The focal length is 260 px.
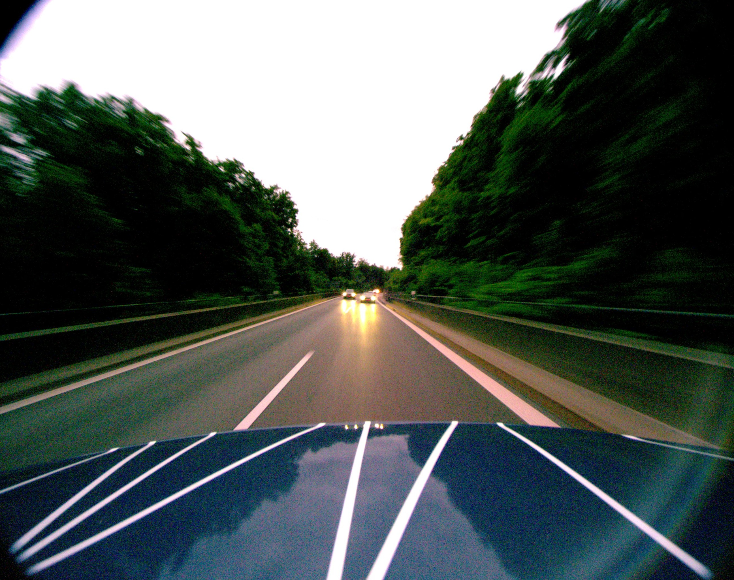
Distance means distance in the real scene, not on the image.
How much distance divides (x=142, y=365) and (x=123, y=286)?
1349cm

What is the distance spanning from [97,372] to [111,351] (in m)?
0.90

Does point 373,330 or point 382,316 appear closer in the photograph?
point 373,330

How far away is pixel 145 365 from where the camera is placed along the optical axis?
19.9 ft

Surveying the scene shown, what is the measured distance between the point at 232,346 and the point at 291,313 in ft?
32.7

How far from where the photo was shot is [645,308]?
796 cm

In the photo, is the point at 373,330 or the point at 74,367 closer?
the point at 74,367

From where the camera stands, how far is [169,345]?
7.67 m

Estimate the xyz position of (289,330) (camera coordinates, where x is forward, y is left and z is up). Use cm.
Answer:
(1087, 333, -158)

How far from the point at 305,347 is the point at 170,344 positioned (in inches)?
160

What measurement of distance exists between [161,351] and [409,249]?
5317 cm

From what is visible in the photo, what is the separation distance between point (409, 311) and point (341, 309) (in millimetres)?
6069

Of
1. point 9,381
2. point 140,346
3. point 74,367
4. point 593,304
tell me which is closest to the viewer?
point 9,381

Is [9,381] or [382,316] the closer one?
[9,381]

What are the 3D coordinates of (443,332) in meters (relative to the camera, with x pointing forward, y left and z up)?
(9.12, -2.67, -1.42)

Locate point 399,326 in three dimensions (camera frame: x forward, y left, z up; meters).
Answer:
(11.64, -1.38, -1.53)

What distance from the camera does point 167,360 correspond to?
6.52m

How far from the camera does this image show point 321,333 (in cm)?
1009

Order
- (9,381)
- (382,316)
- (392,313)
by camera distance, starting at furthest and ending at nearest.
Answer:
(392,313)
(382,316)
(9,381)

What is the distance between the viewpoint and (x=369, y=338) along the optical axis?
8.91 metres

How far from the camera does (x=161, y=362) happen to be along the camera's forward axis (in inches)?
247

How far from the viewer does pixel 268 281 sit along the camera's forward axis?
32.3 m

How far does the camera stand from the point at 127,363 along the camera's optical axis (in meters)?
5.88
